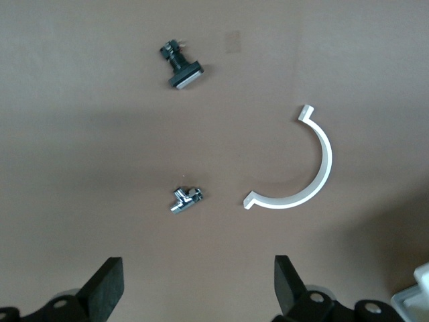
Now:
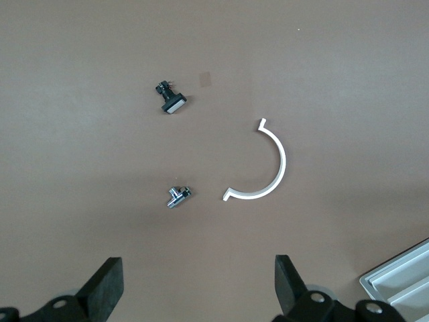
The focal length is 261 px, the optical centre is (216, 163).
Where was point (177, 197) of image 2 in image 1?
[184, 201]
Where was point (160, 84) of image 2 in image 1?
[167, 45]
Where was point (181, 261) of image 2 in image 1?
[184, 273]
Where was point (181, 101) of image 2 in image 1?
[198, 73]
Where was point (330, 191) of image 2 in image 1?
[377, 202]
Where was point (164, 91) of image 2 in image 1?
[173, 56]
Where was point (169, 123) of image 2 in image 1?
[178, 102]
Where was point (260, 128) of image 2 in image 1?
[301, 118]
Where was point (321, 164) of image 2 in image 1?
[372, 168]
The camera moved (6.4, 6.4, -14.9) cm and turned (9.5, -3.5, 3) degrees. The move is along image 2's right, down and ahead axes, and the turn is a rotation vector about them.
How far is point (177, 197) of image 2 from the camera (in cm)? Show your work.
Same point in image 1: (184, 201)
Lens distortion: small
Without the rotation = (184, 201) rotated by (-9.5, 3.5, -3) degrees = (202, 248)
Shift in y = 248 - 197 = 51 px
Pixels from centre = 248 - 163 = 85 px
Depth = (focal length * move down - pixels from centre * move ahead) / shift = (261 * 6.4 - 85 * (-14.9)) / 51 = (1670.4 - (-1266.5)) / 51 = 2936.9 / 51 = 57.6 cm
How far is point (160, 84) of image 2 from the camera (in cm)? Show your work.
Same point in image 1: (167, 45)
Lens distortion: small
Without the rotation = (167, 45) rotated by (-9.5, 3.5, -3) degrees = (181, 97)
Shift in x = 181 - 160 = 21 px
Pixels from centre = 181 - 216 = -35 px
Depth = (focal length * move right - pixels from centre * move ahead) / shift = (261 * 6.4 - (-35) * (-14.9)) / 21 = (1670.4 - 521.5) / 21 = 1148.9 / 21 = 54.7 cm
